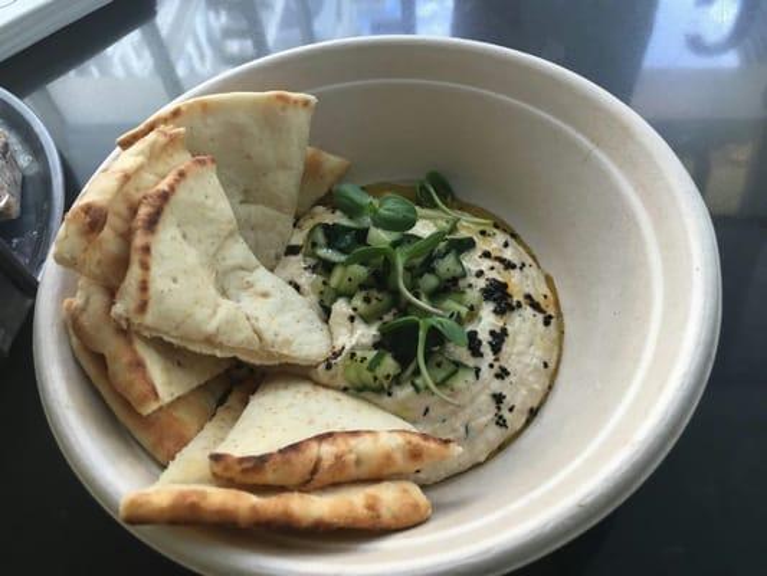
For the creamy hummus dip, the width is 10.0 centimeters.
The real width of the cucumber piece seen at (370, 369) is roughly 1.3 centimeters.
Physically, the pita bread seen at (264, 506) is about 8.3 centimeters in length.
Of the pita bread seen at (264, 506) and the creamy hummus dip, the one sitting further away is the creamy hummus dip.
